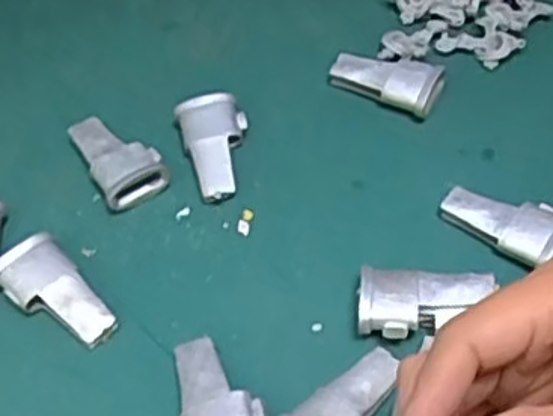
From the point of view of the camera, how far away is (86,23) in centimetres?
56.0

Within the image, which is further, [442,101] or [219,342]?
[442,101]

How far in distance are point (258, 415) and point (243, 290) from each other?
0.074m

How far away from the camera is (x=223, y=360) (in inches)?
16.30

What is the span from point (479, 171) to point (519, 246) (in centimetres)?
6.1

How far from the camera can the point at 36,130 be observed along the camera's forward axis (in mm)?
507

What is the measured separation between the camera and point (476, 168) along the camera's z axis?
0.485 meters

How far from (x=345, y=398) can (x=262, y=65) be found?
23.0 centimetres

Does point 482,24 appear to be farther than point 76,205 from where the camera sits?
Yes

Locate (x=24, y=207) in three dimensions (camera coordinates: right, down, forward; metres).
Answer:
(-0.134, -0.001, 0.471)

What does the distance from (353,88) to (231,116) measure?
0.077m

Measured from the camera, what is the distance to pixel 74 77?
0.532 metres

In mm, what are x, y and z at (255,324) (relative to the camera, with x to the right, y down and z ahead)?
(-10, 56, 429)

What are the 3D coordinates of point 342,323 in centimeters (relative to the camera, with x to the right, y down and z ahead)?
(3.2, 5.6, 42.8)

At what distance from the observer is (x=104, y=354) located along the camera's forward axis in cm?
41.8

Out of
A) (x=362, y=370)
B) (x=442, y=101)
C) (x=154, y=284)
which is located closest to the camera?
(x=362, y=370)

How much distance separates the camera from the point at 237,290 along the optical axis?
441 millimetres

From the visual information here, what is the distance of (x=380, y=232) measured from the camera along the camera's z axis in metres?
0.461

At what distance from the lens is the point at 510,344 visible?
24.4cm

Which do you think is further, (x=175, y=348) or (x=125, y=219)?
(x=125, y=219)

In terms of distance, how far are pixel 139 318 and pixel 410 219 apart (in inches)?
5.90

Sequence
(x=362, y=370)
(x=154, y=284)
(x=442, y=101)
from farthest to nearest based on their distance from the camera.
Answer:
(x=442, y=101) > (x=154, y=284) > (x=362, y=370)

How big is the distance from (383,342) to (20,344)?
0.565 feet
